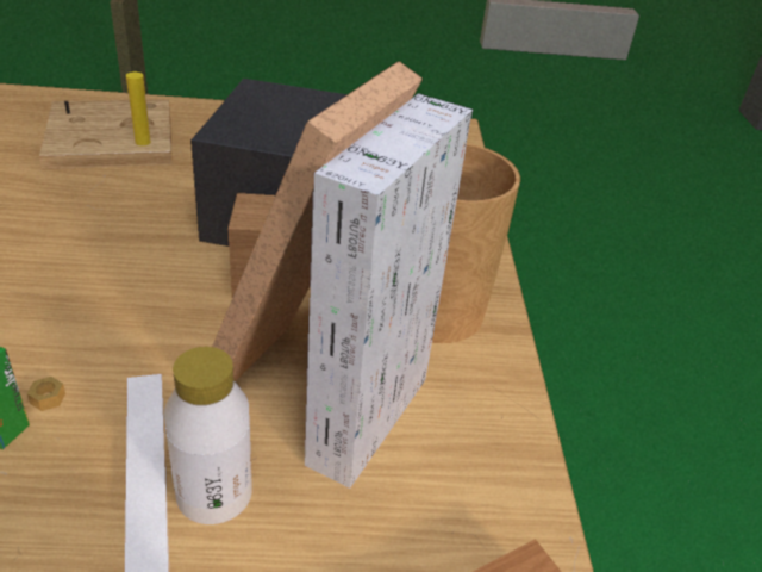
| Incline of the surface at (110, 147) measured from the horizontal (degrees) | 1° |
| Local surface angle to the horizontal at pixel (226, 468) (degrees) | 90° |
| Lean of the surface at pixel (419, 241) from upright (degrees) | 0° |
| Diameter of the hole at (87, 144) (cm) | 2.7 centimetres |
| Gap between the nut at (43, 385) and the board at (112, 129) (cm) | 29.6 centimetres |
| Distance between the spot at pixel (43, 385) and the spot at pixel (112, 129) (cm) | 35.3 centimetres |
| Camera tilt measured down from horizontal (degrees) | 38° |
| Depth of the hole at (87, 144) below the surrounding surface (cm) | 0.3 centimetres |
